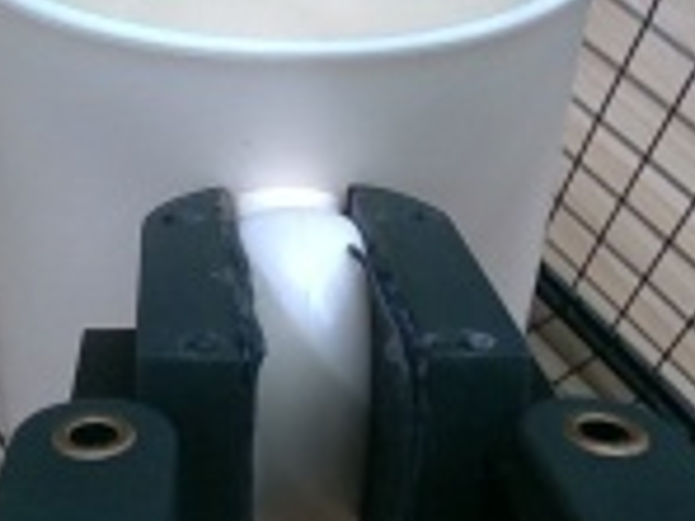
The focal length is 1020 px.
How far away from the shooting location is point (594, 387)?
0.234 meters

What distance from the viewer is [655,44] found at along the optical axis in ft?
1.019

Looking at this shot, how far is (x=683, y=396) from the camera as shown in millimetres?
231

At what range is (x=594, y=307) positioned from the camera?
9.68 inches

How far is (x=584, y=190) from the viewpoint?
267 mm

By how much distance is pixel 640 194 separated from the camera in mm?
269
